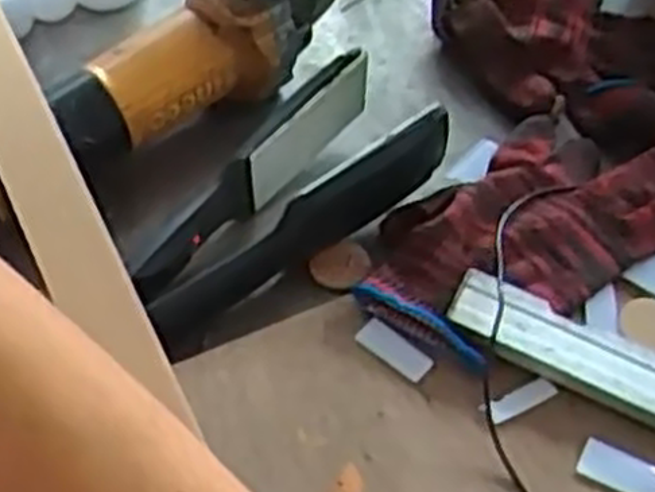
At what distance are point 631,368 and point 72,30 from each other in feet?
1.39

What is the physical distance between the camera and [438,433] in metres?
0.51

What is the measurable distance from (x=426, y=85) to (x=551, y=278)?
0.19 meters

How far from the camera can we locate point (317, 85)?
1.941ft

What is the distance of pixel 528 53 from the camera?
68.2cm

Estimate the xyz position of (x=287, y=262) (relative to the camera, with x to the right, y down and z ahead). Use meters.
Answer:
(-0.022, 0.009, 0.567)

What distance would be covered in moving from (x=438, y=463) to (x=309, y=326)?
97 mm

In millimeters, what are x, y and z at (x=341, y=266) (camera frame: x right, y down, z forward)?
(8, 12, 591)

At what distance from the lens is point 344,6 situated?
2.379 feet

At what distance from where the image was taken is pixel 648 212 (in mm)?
586

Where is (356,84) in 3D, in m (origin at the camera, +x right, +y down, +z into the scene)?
(0.017, -0.096, 0.624)

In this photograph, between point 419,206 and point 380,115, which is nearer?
point 419,206

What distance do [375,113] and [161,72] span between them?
0.494ft

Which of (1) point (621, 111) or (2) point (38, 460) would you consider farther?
(1) point (621, 111)

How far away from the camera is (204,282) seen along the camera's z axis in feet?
1.76

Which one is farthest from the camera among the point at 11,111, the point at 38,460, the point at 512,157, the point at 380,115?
the point at 380,115

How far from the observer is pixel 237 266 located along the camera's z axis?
0.55 metres

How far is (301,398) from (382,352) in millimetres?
49

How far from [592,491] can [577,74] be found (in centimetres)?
30.3

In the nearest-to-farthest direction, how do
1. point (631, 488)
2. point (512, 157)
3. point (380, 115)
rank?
point (631, 488)
point (512, 157)
point (380, 115)

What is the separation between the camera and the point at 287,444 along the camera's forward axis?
0.50 m

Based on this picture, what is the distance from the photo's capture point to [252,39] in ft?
2.02
